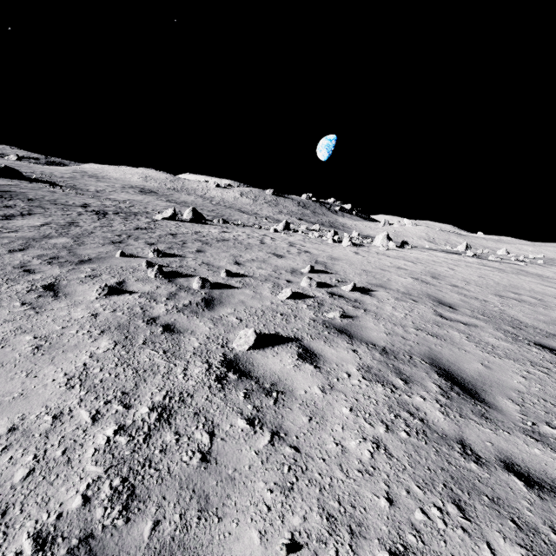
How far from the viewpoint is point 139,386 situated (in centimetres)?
277

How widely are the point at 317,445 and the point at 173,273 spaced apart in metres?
5.78

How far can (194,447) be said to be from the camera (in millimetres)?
2164

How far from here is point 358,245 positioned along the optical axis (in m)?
19.4

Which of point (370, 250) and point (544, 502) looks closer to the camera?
point (544, 502)

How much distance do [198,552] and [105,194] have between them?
5128 cm

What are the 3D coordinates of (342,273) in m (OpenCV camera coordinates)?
(2.24, -0.17, 9.62)

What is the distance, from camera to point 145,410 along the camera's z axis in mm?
2471

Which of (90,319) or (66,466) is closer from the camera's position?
(66,466)

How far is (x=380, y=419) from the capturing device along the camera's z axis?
2.74 meters

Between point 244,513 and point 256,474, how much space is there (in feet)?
0.91

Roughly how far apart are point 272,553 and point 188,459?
834mm

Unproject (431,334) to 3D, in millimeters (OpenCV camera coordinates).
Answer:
(2812, 1027, 5098)

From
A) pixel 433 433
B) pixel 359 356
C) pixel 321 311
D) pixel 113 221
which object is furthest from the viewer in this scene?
pixel 113 221

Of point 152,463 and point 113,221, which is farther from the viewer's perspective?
point 113,221

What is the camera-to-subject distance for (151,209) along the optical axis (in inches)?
1238

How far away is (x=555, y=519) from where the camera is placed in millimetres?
1979

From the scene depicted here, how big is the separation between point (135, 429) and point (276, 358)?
1.79 metres

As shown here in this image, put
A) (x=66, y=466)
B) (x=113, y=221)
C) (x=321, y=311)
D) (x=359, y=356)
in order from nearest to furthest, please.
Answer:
(x=66, y=466) → (x=359, y=356) → (x=321, y=311) → (x=113, y=221)

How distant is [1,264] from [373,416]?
780 centimetres

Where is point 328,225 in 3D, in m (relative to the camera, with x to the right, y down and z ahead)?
(14.40, -14.89, 78.75)

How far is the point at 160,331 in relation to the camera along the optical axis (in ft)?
12.9

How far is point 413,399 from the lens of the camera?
3121 mm
